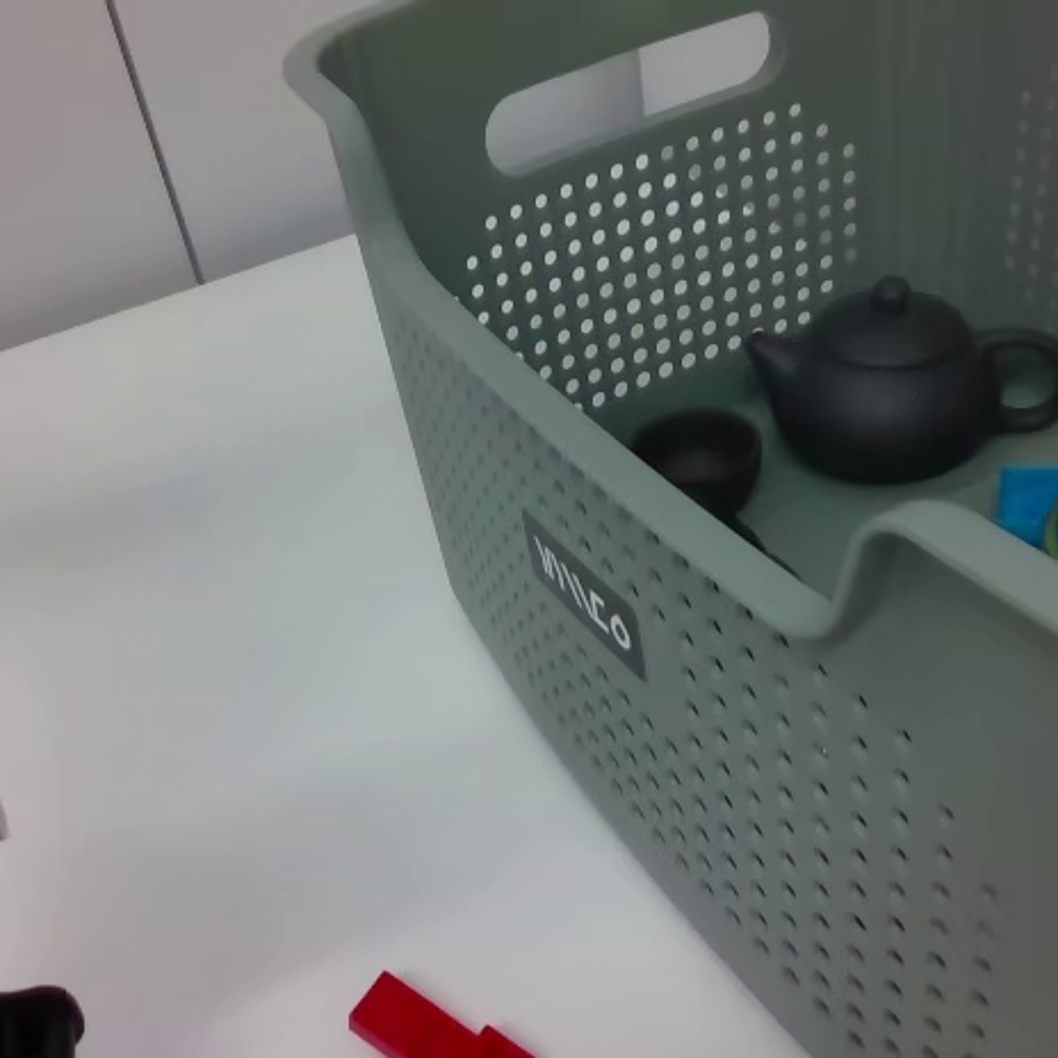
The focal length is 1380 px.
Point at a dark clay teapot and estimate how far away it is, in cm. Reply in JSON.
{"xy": [892, 377], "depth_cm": 48.4}
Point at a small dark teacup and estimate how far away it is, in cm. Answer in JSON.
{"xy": [698, 457], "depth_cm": 51.0}
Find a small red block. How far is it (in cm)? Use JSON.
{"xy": [441, 1038], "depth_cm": 35.3}
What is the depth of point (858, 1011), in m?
0.293
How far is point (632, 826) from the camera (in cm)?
37.5
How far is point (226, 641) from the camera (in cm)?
50.1
